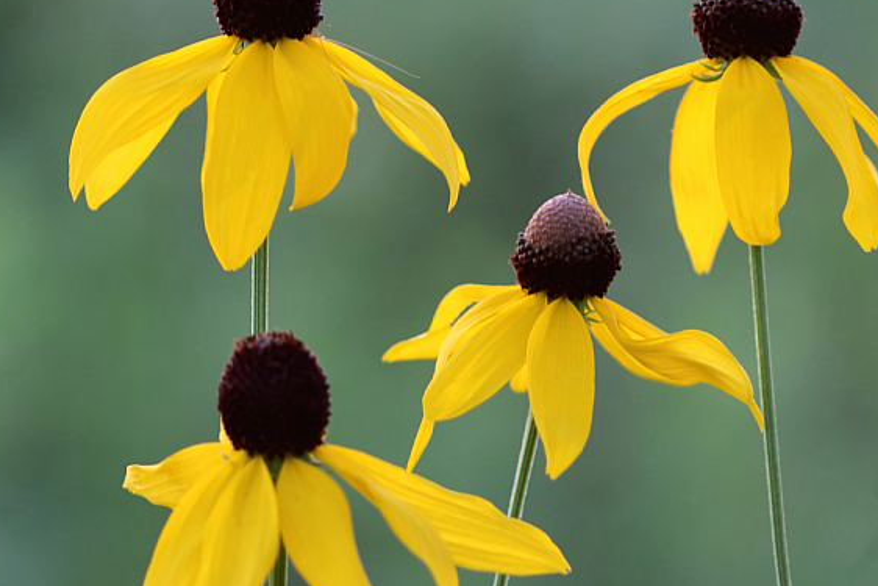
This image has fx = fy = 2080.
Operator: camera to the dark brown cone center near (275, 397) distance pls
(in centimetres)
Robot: Approximately 30.2 cm
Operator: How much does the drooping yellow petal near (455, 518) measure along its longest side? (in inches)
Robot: Approximately 1.6 in
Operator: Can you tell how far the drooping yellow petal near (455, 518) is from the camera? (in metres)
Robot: Approximately 0.310 m
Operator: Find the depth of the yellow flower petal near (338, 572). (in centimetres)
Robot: Approximately 29.6 cm
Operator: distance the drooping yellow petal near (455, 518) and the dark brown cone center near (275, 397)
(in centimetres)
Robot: Approximately 3.3 cm
